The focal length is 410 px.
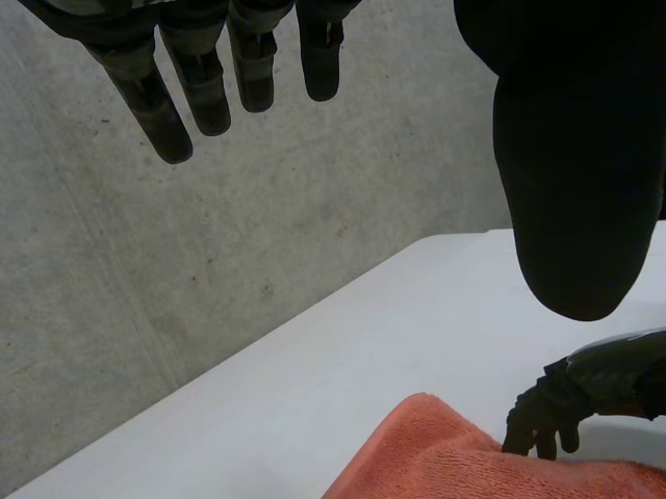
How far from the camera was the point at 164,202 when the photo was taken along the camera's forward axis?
655 mm

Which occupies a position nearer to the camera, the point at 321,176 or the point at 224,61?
the point at 224,61

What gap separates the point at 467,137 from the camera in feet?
3.65

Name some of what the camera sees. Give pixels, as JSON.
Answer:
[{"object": "towel", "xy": [437, 462]}]

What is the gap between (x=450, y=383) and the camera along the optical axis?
1.411 ft

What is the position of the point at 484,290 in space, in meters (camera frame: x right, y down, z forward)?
(0.222, 0.056, 0.603)

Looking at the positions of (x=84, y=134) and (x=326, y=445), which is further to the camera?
(x=84, y=134)

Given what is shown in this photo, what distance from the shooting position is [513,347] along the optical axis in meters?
0.45

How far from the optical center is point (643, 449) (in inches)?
11.33

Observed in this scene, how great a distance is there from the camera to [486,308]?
21.66 inches

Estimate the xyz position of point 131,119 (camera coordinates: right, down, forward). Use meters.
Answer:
(-0.312, -0.207, 0.626)

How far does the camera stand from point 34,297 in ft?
1.82

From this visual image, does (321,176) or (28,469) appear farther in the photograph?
(321,176)

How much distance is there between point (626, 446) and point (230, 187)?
63.4 cm

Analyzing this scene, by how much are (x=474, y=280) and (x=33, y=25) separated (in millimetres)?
734

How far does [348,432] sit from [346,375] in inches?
4.25

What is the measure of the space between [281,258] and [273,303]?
86mm

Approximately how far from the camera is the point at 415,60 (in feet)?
3.26
